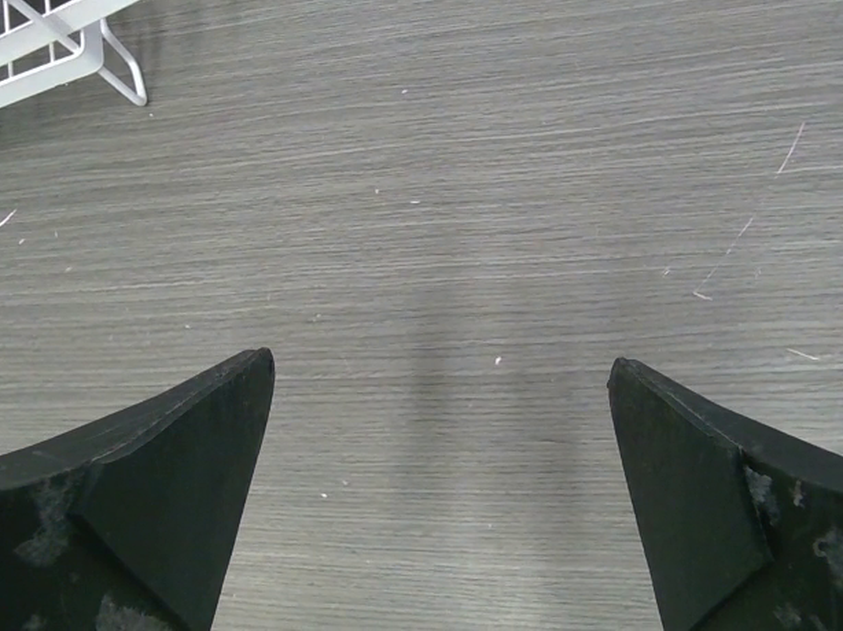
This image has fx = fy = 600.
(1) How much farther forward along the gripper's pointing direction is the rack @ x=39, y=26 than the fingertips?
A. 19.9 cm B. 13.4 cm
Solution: A
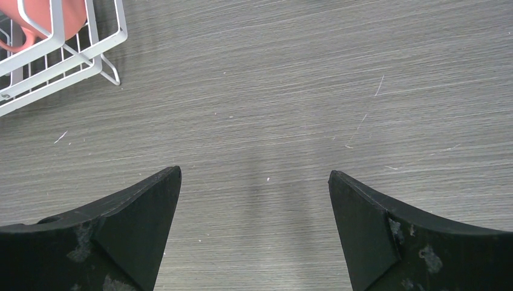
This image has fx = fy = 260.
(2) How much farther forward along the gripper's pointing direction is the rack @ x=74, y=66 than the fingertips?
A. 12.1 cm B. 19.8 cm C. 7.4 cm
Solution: B
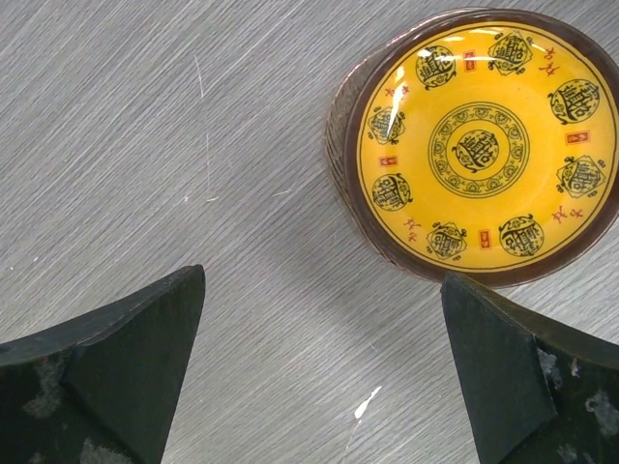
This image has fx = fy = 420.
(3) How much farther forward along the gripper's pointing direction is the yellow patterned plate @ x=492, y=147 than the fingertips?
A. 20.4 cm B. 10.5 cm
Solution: B
